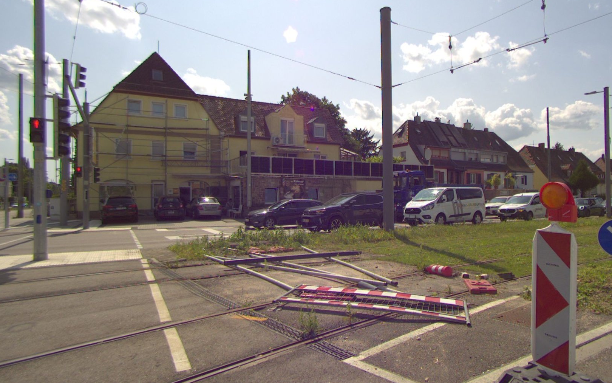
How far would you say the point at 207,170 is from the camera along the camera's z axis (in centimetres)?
3027

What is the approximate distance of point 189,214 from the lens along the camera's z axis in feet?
85.0

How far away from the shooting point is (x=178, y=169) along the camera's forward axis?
29.4 m

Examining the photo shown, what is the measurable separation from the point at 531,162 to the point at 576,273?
60745 millimetres

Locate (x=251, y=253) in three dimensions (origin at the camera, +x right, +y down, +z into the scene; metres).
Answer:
(-1.32, 1.46, 9.19)

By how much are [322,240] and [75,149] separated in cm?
2253

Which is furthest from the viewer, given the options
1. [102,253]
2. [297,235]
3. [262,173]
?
[262,173]

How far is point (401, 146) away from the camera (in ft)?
146

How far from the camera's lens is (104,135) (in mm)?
27192

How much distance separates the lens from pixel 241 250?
989cm

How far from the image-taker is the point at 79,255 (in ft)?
29.4

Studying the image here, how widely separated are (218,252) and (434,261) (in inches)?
202

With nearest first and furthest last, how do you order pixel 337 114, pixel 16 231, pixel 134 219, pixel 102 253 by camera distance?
pixel 102 253 < pixel 16 231 < pixel 134 219 < pixel 337 114

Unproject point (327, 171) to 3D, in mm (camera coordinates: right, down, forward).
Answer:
(1765, -1505, 29427)

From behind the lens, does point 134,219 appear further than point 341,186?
No

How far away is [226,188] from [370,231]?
19.5m

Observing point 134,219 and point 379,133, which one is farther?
point 134,219

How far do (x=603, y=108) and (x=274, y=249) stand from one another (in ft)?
87.6

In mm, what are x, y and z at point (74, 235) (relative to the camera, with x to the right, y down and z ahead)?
(-8831, 1612, 14662)

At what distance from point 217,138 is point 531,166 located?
5135 cm

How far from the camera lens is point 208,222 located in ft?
68.9

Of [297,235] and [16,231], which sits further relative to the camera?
[16,231]

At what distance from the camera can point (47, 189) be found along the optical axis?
29.0 ft
